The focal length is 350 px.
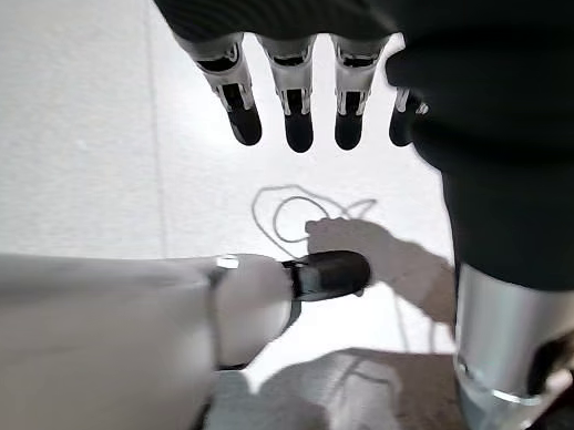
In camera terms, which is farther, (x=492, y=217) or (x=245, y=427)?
(x=245, y=427)

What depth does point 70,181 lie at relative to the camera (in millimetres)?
553

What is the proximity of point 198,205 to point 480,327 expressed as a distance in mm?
489

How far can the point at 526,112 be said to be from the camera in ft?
0.171

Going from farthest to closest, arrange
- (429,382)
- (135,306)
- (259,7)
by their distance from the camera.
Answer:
(429,382), (135,306), (259,7)

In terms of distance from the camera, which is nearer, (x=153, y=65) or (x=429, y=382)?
(x=429, y=382)

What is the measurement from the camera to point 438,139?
66mm

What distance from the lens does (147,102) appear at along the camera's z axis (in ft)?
1.878

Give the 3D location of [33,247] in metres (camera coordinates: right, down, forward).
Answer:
(-0.373, 0.050, 0.534)

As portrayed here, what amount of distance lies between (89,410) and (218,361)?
0.094 metres

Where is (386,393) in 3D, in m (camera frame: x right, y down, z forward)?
(0.140, 0.253, 0.468)

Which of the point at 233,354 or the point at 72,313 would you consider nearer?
the point at 72,313

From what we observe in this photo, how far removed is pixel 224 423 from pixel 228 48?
1.643 ft

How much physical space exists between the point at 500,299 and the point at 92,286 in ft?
0.460

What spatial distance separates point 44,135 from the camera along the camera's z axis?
22.50 inches

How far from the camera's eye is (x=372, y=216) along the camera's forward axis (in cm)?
51.8

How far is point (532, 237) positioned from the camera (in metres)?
0.061

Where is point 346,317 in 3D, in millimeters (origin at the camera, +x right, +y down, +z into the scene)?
(87, 150, 491)

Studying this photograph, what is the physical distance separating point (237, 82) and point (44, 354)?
0.118 meters

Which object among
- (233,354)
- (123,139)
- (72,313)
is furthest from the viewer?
(123,139)

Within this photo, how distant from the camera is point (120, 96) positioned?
0.577m

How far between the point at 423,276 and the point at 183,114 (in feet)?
1.455

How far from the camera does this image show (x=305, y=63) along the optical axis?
0.506 feet
